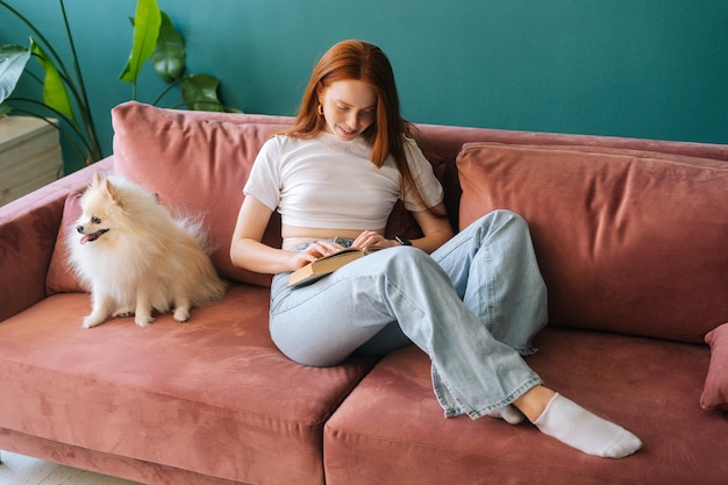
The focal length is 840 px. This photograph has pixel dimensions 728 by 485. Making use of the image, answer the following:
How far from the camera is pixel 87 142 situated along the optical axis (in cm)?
365

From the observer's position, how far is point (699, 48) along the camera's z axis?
9.23 feet

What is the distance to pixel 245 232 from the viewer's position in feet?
7.02

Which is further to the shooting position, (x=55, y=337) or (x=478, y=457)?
(x=55, y=337)

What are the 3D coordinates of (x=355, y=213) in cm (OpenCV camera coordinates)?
(-2, -7, 212)

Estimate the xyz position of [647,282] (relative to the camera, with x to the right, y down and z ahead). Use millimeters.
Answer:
(649, 91, 1933)

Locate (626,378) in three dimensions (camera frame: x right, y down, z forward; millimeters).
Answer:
(564, 293, 1814)

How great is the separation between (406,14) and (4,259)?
165 cm

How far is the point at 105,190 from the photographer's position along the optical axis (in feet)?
6.88

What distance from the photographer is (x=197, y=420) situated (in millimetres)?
1804

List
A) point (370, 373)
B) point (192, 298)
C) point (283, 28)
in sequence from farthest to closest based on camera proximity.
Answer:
1. point (283, 28)
2. point (192, 298)
3. point (370, 373)

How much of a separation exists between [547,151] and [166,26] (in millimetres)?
1835

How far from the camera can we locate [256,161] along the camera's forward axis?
2176 mm

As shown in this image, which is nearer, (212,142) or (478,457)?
(478,457)

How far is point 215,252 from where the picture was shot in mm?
2295

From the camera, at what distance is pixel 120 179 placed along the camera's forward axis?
218 cm

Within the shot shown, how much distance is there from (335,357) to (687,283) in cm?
82

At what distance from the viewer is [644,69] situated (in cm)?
289

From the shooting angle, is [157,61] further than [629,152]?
Yes

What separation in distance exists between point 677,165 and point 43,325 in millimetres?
1614

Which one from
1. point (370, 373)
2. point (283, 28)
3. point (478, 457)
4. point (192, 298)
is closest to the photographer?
point (478, 457)

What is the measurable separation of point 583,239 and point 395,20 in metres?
1.43

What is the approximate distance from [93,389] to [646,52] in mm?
2089
